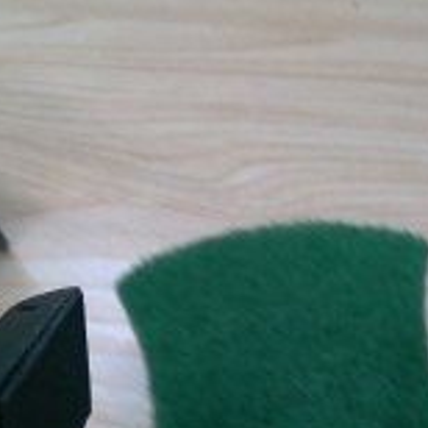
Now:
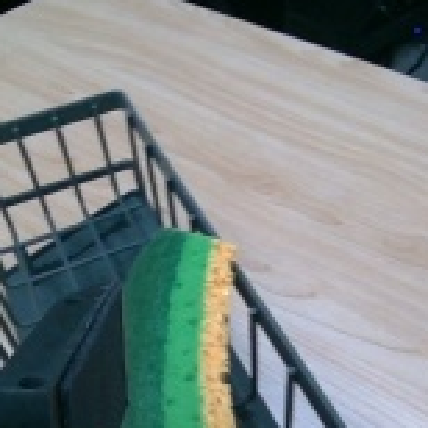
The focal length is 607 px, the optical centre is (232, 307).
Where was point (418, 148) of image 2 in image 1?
out of view
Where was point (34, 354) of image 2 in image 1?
on the gripper
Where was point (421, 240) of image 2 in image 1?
out of view
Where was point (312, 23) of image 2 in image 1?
out of view
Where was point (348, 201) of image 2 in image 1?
out of view
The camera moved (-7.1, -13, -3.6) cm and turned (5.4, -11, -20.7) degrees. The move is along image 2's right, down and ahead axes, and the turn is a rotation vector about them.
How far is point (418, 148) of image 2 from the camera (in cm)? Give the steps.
Match in image 1: out of view, so can't triangulate
Depth ≈ 42.1 cm
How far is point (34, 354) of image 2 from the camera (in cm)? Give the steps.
Match in image 1: it moves with the camera, so can't triangulate
Depth ≈ 7.8 cm
